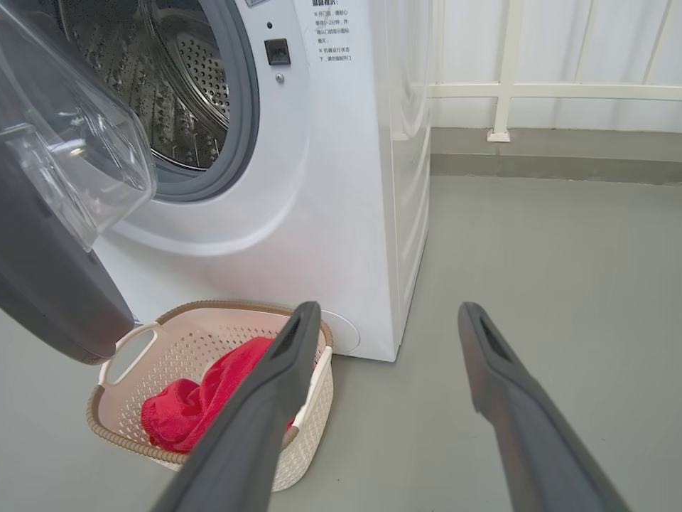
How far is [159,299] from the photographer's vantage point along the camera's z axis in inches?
24.53

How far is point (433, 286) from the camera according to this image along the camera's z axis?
679mm

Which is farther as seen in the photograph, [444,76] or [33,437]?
[444,76]

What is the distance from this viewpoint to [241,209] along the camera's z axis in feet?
1.513

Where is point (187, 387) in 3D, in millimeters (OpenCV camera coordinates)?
(-206, 176, 485)

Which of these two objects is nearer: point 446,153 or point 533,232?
point 533,232

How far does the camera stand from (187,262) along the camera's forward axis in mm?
532

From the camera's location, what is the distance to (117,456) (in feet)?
1.677

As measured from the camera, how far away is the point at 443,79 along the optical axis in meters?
1.018

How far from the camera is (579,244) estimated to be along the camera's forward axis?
28.20 inches

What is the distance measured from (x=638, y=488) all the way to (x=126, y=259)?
2.499 ft

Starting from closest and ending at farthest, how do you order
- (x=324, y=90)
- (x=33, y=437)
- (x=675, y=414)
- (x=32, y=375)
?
1. (x=324, y=90)
2. (x=675, y=414)
3. (x=33, y=437)
4. (x=32, y=375)

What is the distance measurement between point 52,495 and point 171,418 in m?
0.222

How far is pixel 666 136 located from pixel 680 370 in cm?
85.4

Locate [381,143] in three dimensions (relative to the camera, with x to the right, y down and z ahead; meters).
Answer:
(0.039, -0.110, 0.338)

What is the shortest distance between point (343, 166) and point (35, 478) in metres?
0.605

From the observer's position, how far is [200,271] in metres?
0.535

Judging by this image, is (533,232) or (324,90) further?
(533,232)

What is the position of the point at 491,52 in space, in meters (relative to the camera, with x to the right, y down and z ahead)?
(0.427, -0.579, 0.946)

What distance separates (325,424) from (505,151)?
0.878 metres

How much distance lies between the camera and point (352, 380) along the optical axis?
54.3 centimetres

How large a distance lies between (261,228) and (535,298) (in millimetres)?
501

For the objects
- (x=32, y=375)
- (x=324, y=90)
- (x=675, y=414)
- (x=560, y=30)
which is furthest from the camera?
(x=560, y=30)
